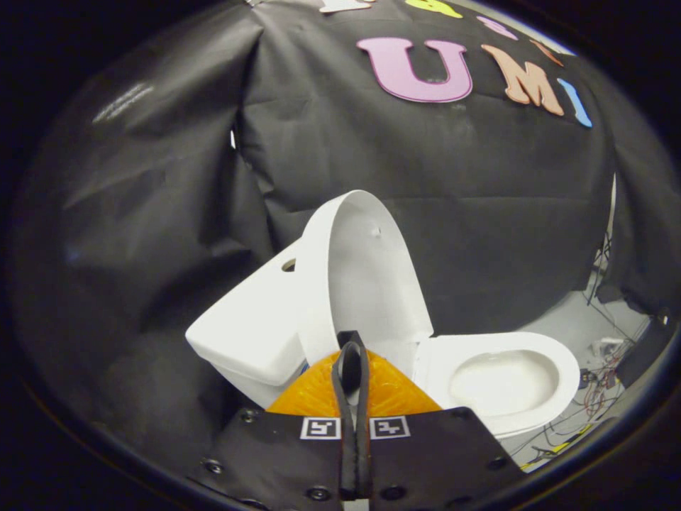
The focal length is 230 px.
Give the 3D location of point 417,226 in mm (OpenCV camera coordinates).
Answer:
(209, -92, 607)

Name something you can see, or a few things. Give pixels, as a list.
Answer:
- pale floor [572,322]
- cistern [247,322]

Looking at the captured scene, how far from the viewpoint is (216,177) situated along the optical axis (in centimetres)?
37.3

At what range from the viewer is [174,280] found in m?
0.265

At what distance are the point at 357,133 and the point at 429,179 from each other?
0.747 feet

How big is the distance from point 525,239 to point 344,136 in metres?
0.658

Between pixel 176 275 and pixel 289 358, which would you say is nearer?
pixel 289 358

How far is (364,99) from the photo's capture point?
1.515 ft

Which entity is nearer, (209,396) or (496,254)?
(209,396)

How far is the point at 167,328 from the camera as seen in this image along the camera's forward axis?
9.44 inches

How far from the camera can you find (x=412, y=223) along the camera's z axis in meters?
0.604

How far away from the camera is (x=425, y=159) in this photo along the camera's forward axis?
0.522 meters

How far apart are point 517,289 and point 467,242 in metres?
0.339

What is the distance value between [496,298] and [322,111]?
0.881 m

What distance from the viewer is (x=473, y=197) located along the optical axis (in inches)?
21.67

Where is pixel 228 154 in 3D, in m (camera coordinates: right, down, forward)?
(-0.245, -0.252, 0.418)

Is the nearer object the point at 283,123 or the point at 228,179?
the point at 228,179

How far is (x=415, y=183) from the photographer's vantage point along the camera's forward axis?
1.820 feet
